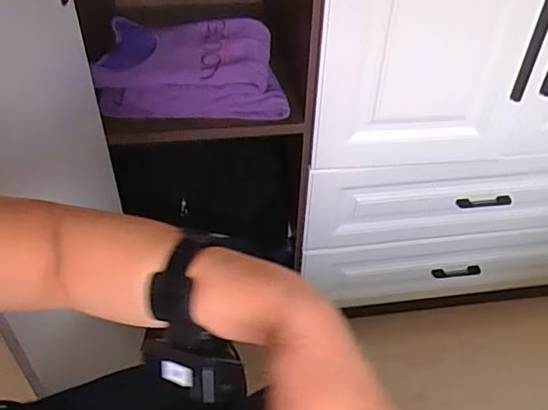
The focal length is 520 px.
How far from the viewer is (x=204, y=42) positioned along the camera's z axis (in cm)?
91.7

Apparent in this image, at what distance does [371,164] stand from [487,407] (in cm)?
79.8

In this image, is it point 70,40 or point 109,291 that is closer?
point 109,291

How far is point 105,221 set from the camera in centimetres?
37.3

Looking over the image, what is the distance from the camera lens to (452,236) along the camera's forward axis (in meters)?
1.13

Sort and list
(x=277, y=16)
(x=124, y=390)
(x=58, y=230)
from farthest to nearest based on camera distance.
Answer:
1. (x=277, y=16)
2. (x=124, y=390)
3. (x=58, y=230)

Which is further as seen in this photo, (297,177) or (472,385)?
(472,385)

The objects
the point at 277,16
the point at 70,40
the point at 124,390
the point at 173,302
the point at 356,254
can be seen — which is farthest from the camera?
the point at 277,16

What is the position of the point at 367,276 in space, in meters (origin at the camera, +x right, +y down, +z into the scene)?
(0.211, 0.162, 1.176)

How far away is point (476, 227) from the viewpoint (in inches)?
43.87

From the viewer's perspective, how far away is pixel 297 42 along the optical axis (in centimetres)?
131.8

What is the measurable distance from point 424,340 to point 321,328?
1.14 meters

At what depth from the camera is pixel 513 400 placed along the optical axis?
1.34 m

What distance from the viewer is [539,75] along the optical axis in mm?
884

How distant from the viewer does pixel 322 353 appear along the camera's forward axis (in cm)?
26.4

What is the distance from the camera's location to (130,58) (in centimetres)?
87.9

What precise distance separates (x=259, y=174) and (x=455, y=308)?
681 mm

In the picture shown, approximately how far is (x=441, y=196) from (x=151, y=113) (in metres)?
0.58

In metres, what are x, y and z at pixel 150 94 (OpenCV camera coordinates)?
(-0.204, -0.183, 0.862)

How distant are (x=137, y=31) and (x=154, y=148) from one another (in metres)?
0.21

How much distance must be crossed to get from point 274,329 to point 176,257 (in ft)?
0.30

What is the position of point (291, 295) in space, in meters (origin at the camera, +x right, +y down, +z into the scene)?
(0.010, 0.050, 0.289)
